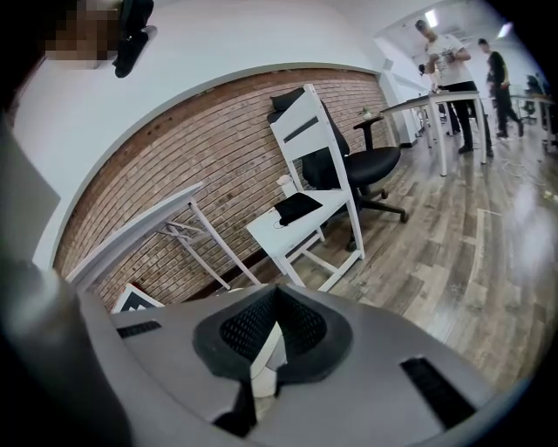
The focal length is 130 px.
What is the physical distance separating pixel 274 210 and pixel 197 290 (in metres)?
0.984

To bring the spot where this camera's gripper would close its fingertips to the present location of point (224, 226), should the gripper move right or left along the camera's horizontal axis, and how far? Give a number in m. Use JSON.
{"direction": "left", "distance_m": 0.420}

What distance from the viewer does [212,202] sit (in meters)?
0.883

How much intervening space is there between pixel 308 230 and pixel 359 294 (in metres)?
0.414

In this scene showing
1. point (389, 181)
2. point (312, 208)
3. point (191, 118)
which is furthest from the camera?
point (389, 181)

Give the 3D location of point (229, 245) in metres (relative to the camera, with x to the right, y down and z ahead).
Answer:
(-0.406, 0.210, 0.995)

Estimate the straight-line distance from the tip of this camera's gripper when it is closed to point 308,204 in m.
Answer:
0.423

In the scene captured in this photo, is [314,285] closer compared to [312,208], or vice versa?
[312,208]

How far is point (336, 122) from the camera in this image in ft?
3.630

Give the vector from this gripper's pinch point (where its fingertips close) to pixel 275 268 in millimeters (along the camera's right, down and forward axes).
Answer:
(-29, 307, 821)

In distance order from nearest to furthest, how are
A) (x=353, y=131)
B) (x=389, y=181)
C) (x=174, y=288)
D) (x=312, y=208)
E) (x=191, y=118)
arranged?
(x=312, y=208) < (x=191, y=118) < (x=174, y=288) < (x=389, y=181) < (x=353, y=131)

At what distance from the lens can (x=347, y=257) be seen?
2.313 feet

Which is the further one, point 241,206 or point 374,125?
point 374,125

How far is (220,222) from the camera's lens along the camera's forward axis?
932 millimetres

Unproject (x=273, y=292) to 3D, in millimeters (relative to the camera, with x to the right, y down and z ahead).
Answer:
(-6, 57, 95)

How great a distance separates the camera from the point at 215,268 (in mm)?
982

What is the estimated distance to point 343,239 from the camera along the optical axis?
832 mm

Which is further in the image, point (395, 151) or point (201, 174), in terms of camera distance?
point (201, 174)

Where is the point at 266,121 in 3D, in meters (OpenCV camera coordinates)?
(-0.114, -0.766, 0.892)

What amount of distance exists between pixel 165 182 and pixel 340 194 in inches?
42.57

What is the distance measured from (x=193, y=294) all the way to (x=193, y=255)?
447 millimetres

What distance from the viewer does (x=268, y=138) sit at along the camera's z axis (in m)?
0.930

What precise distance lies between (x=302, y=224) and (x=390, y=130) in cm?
219.5

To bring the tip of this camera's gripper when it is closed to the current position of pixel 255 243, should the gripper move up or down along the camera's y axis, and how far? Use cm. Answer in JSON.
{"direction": "down", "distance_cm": 14.4}

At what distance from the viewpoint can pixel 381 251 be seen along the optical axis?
606 millimetres

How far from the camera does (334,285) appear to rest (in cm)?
59.7

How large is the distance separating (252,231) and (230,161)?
59.9cm
